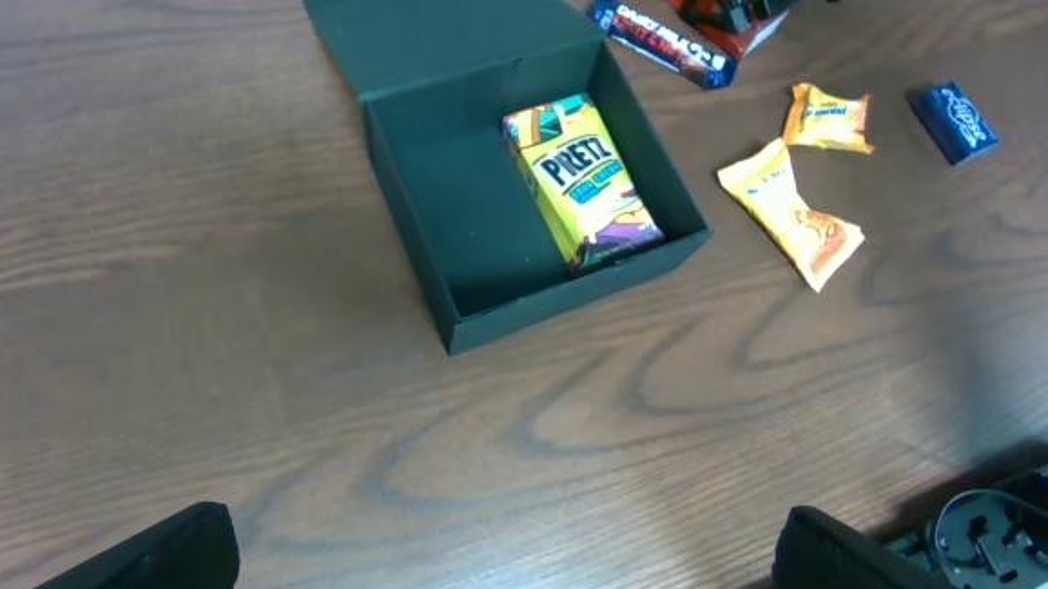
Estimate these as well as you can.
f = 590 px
**If the goal is to get the small blue packet @ (958, 127) nearer the photo's vertical midline, should I tap its right or left side?**
Right.

**If the blue Cadbury Dairy Milk bar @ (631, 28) were knocked directly away from the small blue packet @ (958, 127), would it slide toward the left or right edge of the picture?**
Left.

**If I poke the right side of the blue Cadbury Dairy Milk bar, as seen in the image, does it move closer to the yellow packet @ (816, 238)?**
No.

**Bucketing x into two bins where bin 0 is the right half, which does the yellow packet @ (816, 238) fall in, column 0 or column 1?**
Column 0.

